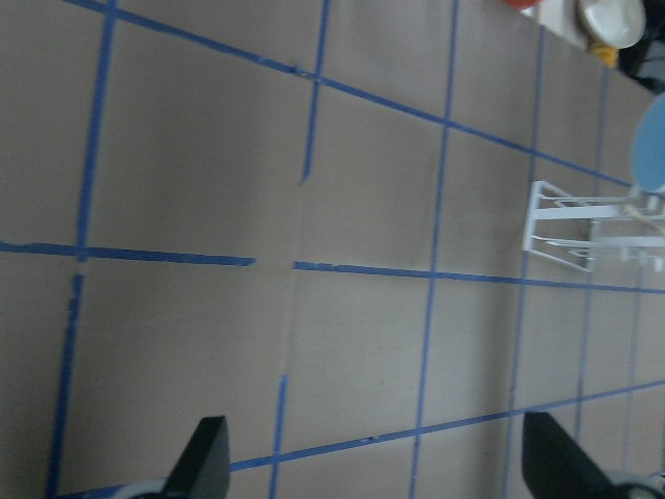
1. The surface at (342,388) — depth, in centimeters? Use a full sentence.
The surface at (342,388) lies at roughly 62 cm from the camera.
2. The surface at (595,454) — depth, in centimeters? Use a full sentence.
The surface at (595,454) lies at roughly 93 cm from the camera.
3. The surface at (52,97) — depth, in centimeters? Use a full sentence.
The surface at (52,97) lies at roughly 44 cm from the camera.
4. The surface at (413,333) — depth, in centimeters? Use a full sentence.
The surface at (413,333) lies at roughly 68 cm from the camera.
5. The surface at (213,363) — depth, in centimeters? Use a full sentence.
The surface at (213,363) lies at roughly 53 cm from the camera.
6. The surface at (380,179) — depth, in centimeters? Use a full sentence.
The surface at (380,179) lies at roughly 64 cm from the camera.
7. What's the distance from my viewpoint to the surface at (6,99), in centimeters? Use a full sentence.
By my estimate, the surface at (6,99) is 43 cm from the camera.
